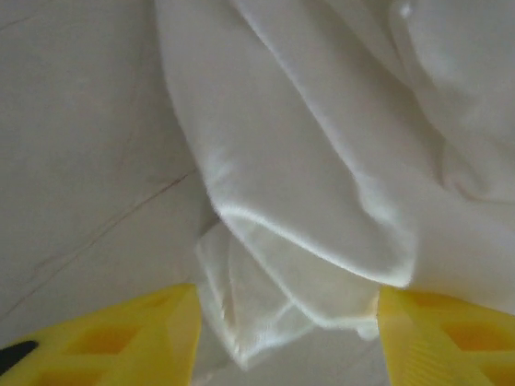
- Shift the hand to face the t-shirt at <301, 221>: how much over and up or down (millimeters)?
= right by 3 / up by 23
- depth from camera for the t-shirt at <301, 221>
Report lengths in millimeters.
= 86
